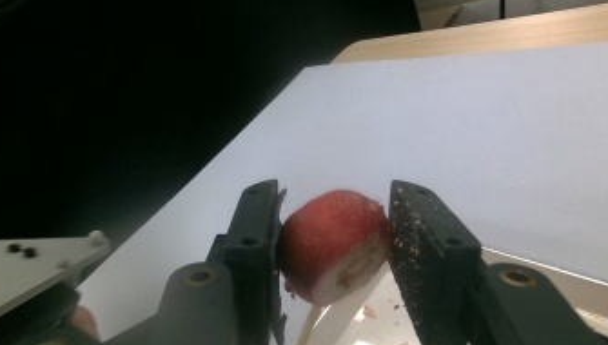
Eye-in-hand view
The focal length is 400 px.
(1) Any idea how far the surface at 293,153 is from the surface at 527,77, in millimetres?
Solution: ~232mm
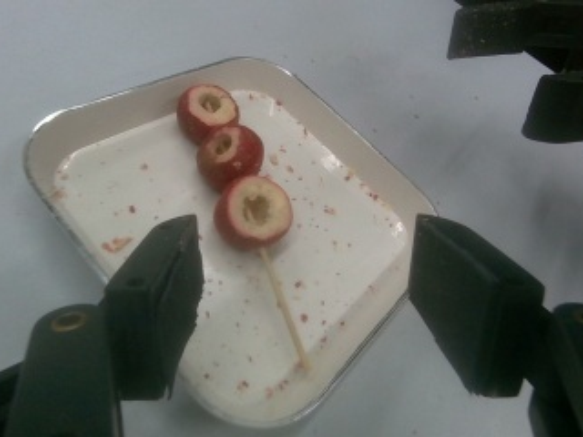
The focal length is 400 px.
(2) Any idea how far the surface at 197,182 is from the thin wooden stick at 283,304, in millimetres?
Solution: ~69mm
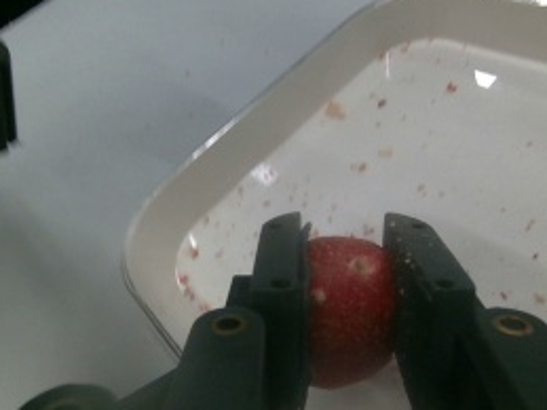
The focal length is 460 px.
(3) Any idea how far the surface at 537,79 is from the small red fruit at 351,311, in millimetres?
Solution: ~111mm
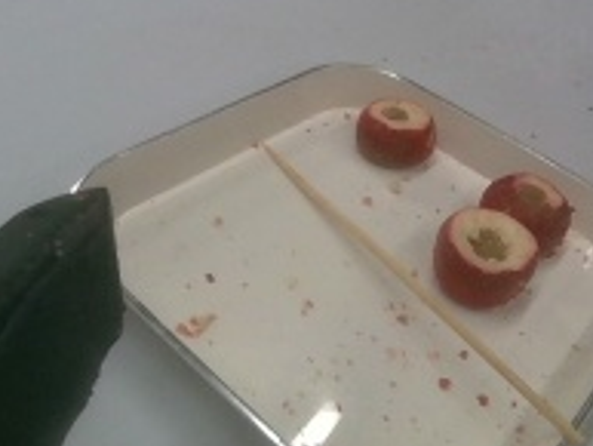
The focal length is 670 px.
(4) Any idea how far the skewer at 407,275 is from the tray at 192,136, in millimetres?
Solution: ~86mm
